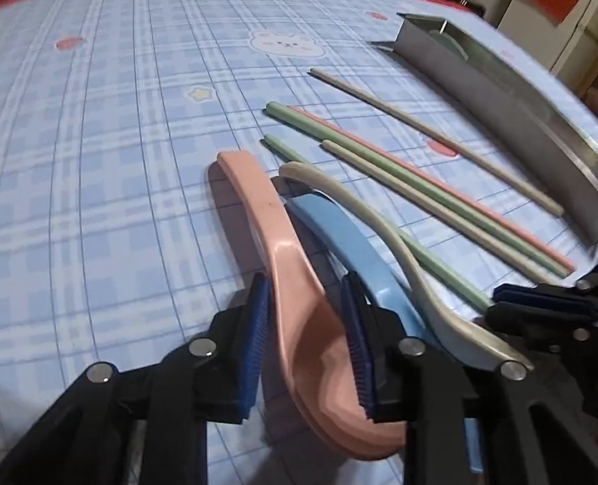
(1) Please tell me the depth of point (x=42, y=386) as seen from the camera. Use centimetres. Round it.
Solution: ~9 cm
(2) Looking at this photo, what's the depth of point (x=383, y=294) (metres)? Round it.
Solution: ~0.12 m
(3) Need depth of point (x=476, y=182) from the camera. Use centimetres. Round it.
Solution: ~21 cm
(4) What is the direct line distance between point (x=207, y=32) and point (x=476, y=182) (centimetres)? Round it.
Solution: ~24 cm
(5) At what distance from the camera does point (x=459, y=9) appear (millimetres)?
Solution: ~539 mm
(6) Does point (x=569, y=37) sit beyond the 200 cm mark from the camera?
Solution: no
